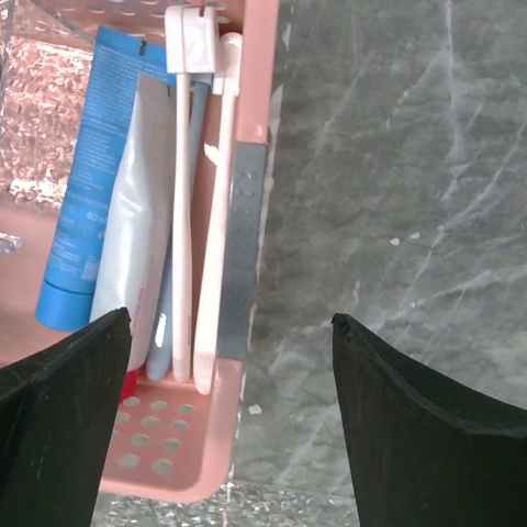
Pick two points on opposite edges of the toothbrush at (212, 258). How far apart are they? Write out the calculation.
Actual span ≈ 18.2 cm
Edges: (202, 393), (229, 33)
Apparent span = sqrt((229 - 202)^2 + (393 - 33)^2) = 361 px
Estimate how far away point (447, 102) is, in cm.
23.3
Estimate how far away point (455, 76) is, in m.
0.231
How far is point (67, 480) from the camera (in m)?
0.099
